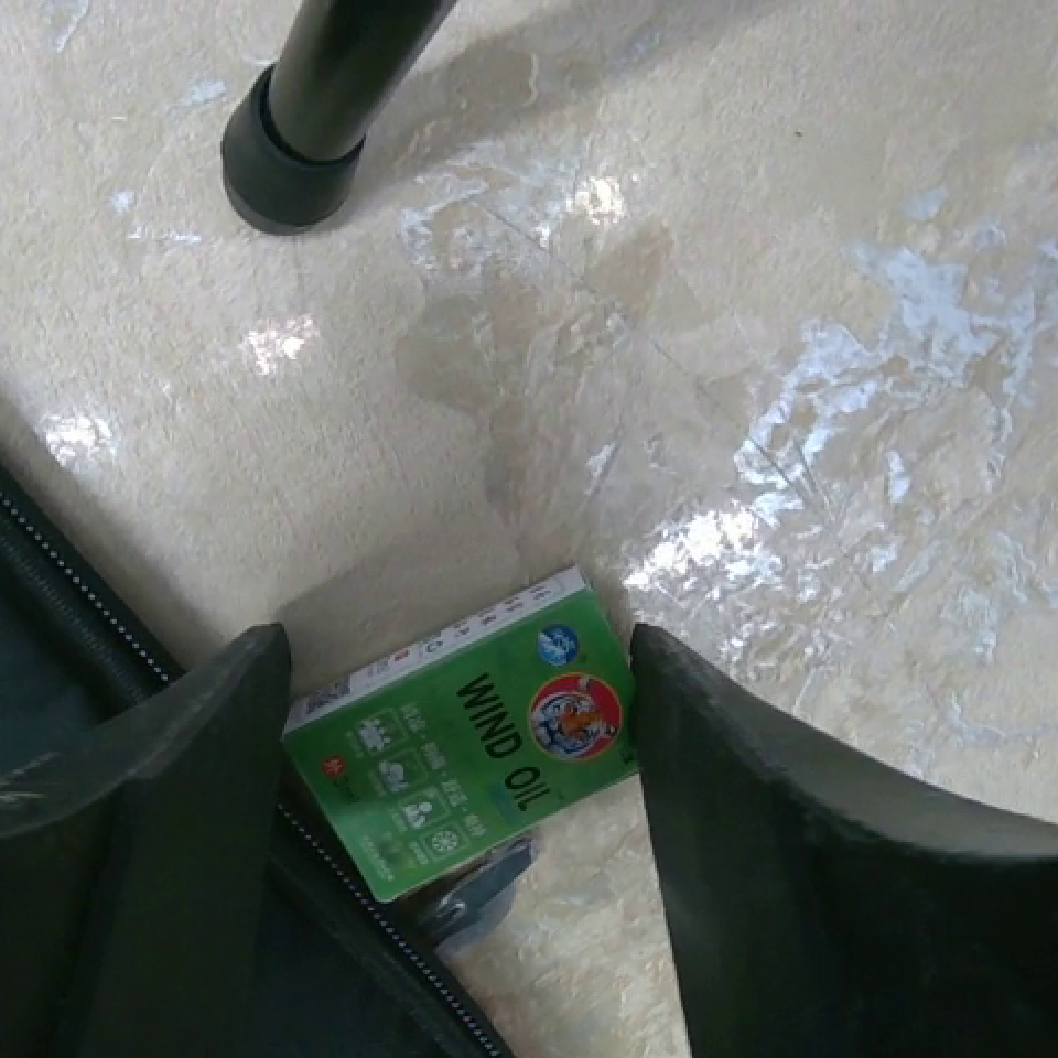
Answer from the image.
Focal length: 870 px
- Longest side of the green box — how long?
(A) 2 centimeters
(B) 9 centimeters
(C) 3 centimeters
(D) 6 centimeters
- D
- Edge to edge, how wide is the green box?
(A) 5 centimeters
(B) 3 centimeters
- B
